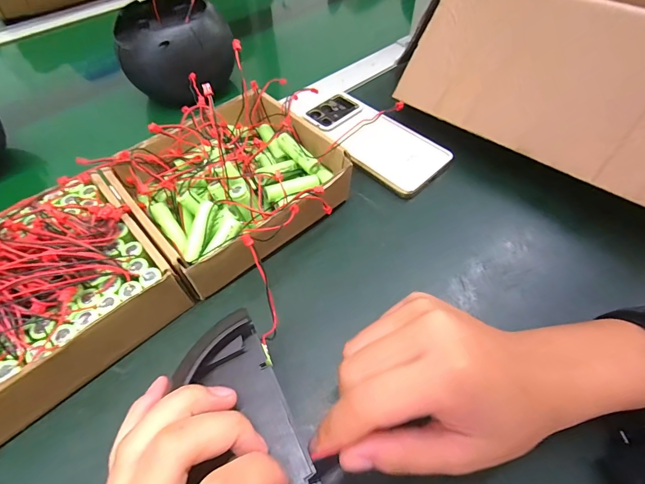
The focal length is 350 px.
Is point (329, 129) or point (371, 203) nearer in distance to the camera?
point (371, 203)

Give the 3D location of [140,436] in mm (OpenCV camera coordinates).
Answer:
(-69, 73, 131)

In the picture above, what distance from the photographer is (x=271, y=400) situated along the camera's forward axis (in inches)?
6.67

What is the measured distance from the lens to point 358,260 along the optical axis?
304 millimetres

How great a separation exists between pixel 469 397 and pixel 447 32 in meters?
0.339

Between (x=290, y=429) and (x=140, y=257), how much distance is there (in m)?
0.155

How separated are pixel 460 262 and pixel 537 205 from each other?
0.095 metres

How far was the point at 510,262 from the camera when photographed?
0.296m

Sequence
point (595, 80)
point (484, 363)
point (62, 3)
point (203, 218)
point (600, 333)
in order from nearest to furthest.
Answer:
point (484, 363), point (600, 333), point (203, 218), point (595, 80), point (62, 3)

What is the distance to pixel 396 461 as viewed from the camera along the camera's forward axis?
0.501ft

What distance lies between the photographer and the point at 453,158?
351mm

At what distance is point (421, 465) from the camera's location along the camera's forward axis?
15.2cm

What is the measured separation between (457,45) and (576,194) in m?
0.178

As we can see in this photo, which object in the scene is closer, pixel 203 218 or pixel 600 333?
pixel 600 333

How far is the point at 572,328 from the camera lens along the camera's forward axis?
0.207 meters

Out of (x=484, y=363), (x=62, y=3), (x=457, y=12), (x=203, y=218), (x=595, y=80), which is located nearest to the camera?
(x=484, y=363)

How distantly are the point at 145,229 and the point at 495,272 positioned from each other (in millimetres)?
277

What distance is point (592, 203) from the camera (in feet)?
0.995

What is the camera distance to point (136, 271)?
228 mm

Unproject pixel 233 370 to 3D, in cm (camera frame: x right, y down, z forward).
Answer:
(-4.5, 6.5, 17.8)

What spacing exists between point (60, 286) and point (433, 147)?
13.30 inches

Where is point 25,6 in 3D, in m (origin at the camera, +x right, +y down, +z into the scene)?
(-0.478, -0.378, 0.539)

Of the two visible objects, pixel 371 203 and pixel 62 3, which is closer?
pixel 371 203
